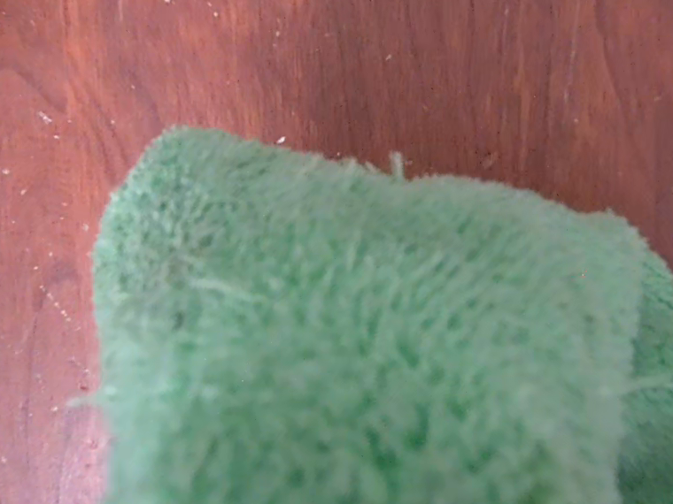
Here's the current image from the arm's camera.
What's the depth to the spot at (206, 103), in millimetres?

142 millimetres from the camera.

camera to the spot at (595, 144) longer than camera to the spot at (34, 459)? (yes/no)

No.

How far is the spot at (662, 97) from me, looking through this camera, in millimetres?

Somewhere near 124 millimetres.

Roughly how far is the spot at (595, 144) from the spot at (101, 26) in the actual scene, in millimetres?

Approximately 119 millimetres.

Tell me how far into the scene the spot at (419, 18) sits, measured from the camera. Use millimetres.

I'd say 130 millimetres.

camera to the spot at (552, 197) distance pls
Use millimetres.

I'd say 133 millimetres.

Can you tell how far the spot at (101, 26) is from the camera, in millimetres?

143 millimetres.

